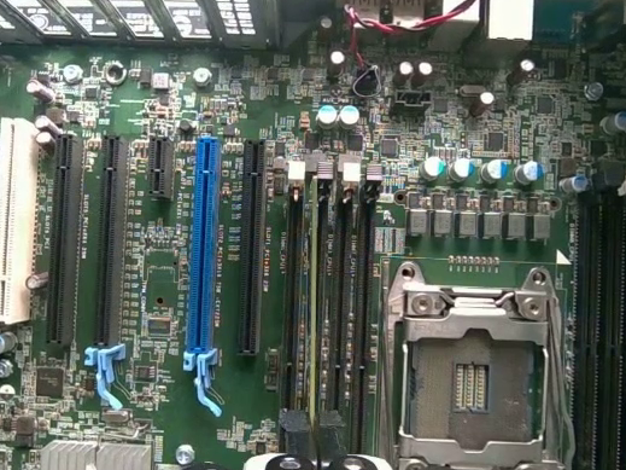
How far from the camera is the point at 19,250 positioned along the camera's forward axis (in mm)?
195

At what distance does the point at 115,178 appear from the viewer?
199 millimetres

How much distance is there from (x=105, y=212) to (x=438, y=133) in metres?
0.15

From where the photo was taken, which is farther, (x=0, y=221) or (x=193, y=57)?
(x=193, y=57)

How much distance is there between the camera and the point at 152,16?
185 millimetres

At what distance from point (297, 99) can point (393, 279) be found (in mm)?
89

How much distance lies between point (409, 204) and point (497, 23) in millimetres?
77

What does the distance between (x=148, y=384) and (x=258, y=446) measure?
0.179ft

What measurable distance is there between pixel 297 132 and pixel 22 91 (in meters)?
0.13

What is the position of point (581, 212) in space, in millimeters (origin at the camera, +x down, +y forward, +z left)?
(-10, 209, -115)

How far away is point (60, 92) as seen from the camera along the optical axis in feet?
0.68

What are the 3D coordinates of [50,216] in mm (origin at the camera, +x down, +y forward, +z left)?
(-8, 205, 117)

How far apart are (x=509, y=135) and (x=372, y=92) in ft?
0.21

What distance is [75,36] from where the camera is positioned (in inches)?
7.98

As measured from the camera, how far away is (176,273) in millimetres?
205

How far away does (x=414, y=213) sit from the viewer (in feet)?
0.66

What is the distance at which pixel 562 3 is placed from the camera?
202 millimetres

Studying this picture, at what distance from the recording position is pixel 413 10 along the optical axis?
19.6 centimetres

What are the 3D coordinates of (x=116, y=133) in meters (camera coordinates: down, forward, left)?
(-0.045, 0.208, 0.088)
